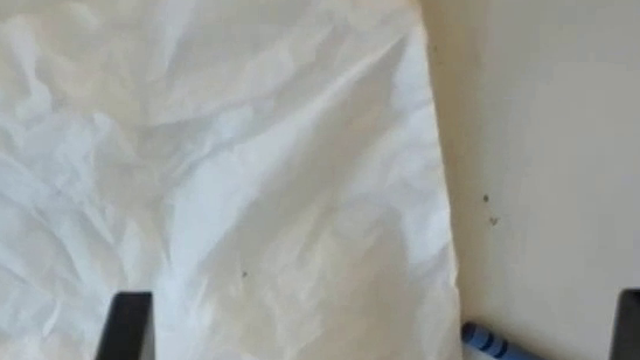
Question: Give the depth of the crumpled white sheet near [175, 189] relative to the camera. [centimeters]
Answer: 27.0 cm.

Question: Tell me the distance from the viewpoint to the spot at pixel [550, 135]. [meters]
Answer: 0.283 m.

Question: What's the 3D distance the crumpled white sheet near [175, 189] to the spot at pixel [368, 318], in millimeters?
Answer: 80 mm.

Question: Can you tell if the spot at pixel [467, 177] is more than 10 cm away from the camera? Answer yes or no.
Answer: Yes.

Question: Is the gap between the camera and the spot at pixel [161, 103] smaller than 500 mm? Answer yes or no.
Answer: Yes.

